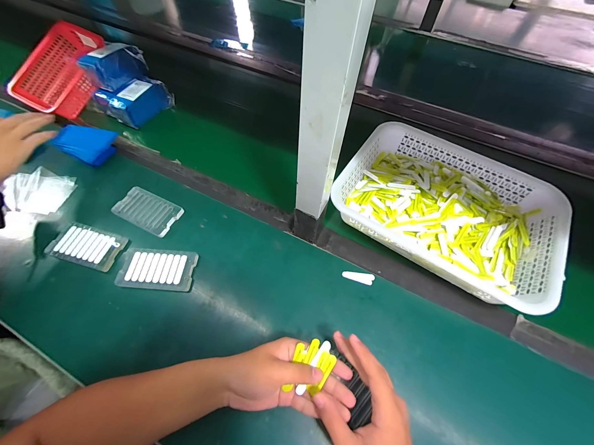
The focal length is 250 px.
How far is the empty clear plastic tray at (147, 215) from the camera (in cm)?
49.3
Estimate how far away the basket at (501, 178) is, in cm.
46.9
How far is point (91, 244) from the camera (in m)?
0.448
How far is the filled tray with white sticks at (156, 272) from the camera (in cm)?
43.6
